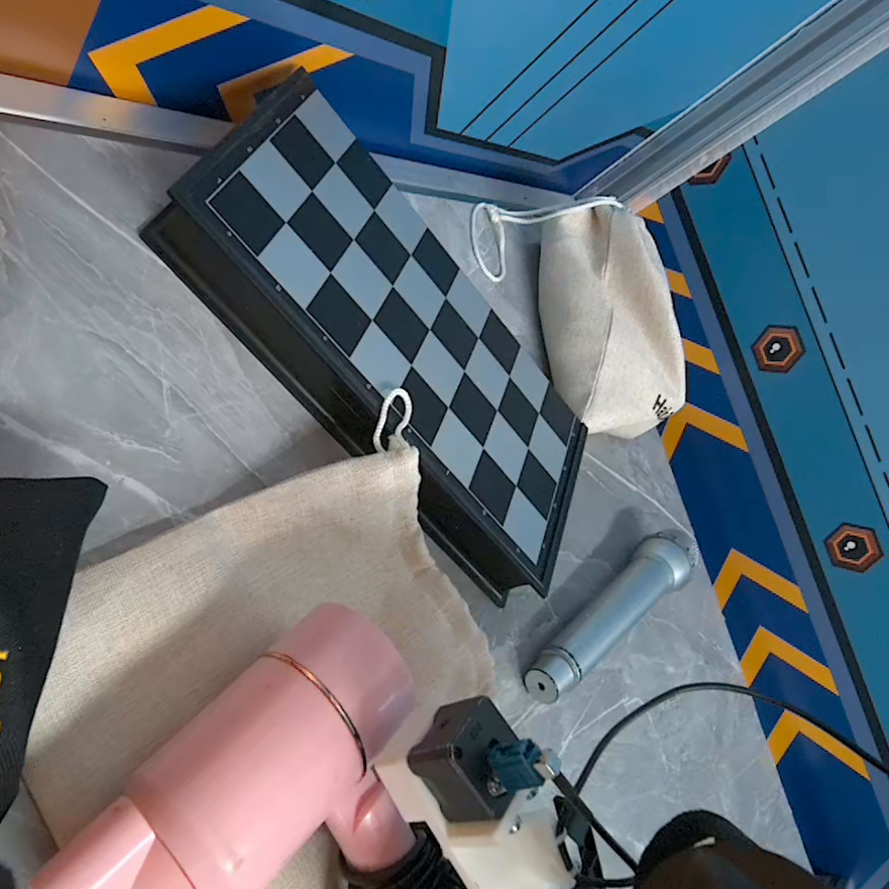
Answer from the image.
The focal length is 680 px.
How far should the drawstring at [485, 217] move left/right, up/down and forward/back, in the camera's frame, to reach where the chessboard at [310, 255] is? (in centimeters) Use signs: + is right and down and forward.
[-14.0, 10.3, -20.3]
When the drawstring at [485, 217] is moved to the beige cloth bag at [176, 613], does it go right or left in the photo?
left
Which way does the beige cloth bag at [176, 613] have to go in the picture to reach the chessboard at [310, 255]? Up or down?
up
Which way does the drawstring at [485, 217] need to move relative to the camera to reach the beige cloth bag at [176, 613], farther or closer?
closer
